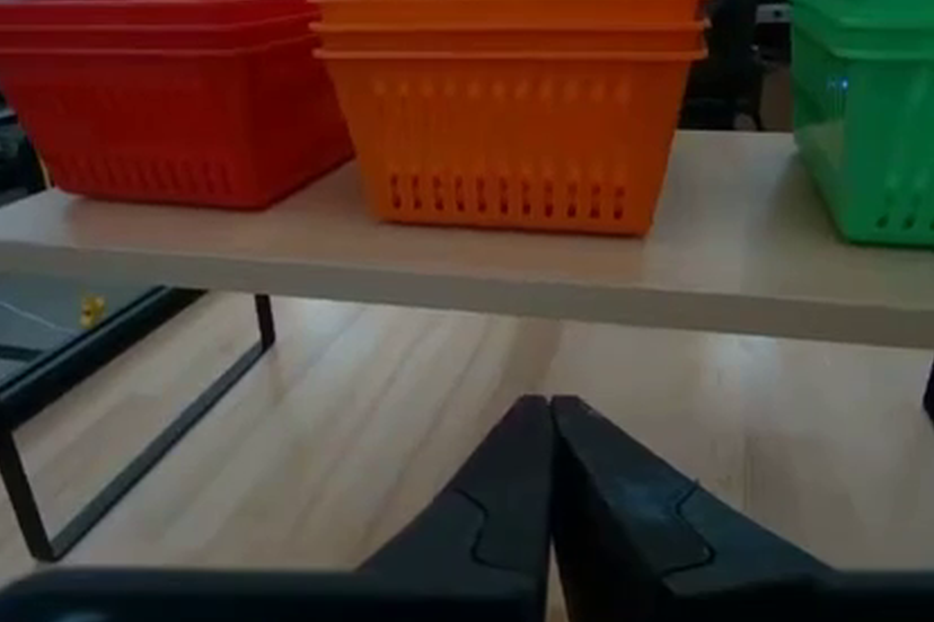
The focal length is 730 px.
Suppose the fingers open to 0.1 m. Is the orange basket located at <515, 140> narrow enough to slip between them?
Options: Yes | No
Yes
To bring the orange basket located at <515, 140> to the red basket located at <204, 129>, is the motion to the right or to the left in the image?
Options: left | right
left
